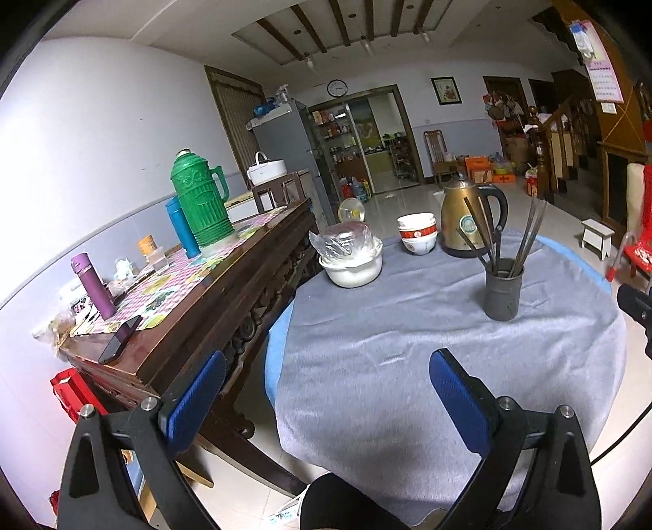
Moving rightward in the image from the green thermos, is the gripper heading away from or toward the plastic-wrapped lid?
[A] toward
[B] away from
A

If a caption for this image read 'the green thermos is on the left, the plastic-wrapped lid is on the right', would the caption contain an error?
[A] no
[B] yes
A

